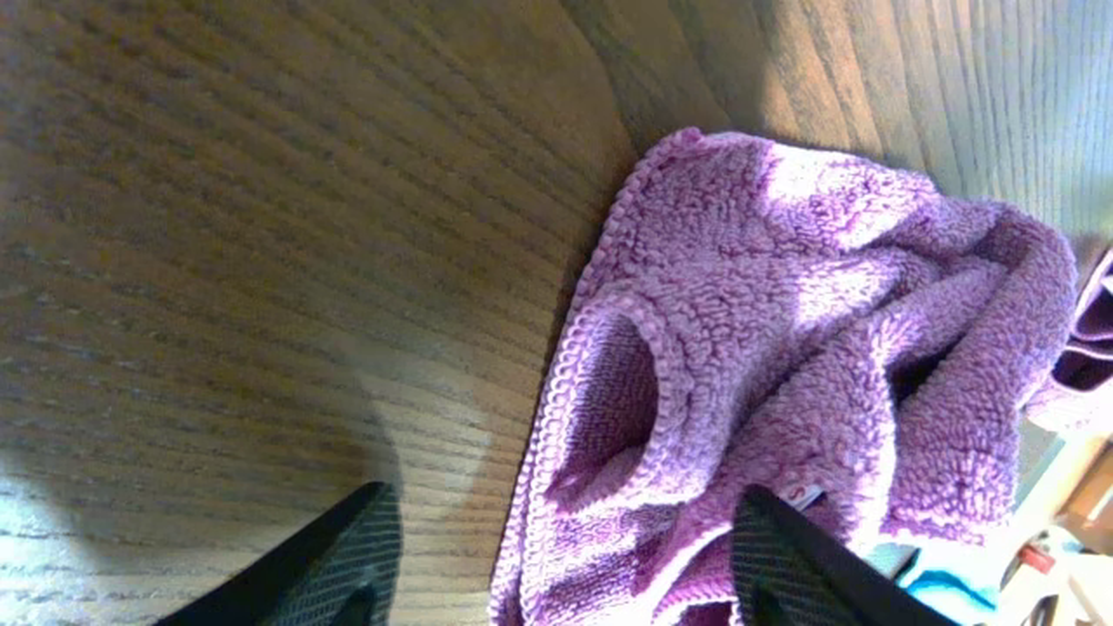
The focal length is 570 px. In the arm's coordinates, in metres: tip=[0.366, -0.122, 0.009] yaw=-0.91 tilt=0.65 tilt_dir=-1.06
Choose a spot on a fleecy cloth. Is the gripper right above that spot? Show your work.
Fleecy cloth: at (813, 338)
Going straight down, the gripper lands at: (490, 442)
Error right in the image ~ 0.063 m
Error up in the image ~ 0.014 m
Image right, in the arm's axes = (cos(yaw), sin(yaw)) = (cos(-0.91), sin(-0.91)) = (0.614, -0.790)
Image up, in the arm's axes = (-sin(yaw), cos(yaw)) = (0.790, 0.614)
Move = error right * image right + error up * image up = 0.063 * (0.614, -0.790) + 0.014 * (0.790, 0.614) = (0.050, -0.041) m
Target = tip + move = (0.366, -0.122) + (0.050, -0.041) = (0.416, -0.163) m
Length of the move = sqrt(0.050**2 + (-0.041)**2) = 0.065 m
Lined up (within 0.02 m)? 0.065 >= 0.02, so no
